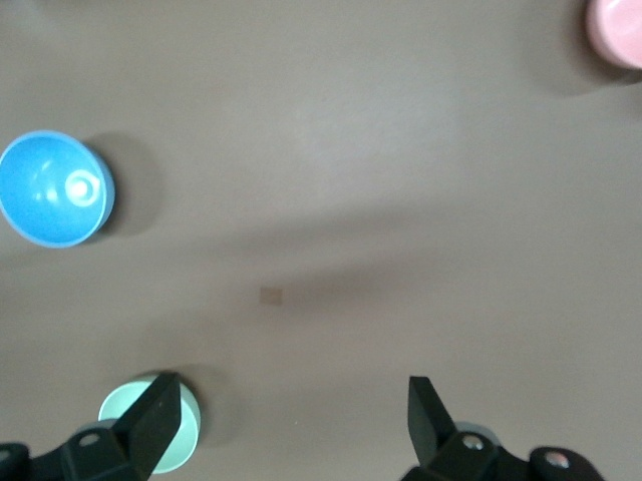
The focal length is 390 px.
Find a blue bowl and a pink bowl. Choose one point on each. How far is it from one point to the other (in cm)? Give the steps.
Blue bowl: pixel (56, 185), depth ≈ 49.3 cm
Pink bowl: pixel (614, 20), depth ≈ 43.5 cm
Difference in the image plane ≈ 69.3 cm
Depth difference = 49.3 − 43.5 = 5.8 cm
Straight-line distance = √(difference in the image plane² + depth difference²) = √(69.3² + 5.8²) = 69.5 cm
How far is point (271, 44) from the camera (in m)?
0.470
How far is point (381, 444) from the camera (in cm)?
55.5
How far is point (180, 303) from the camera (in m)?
0.532
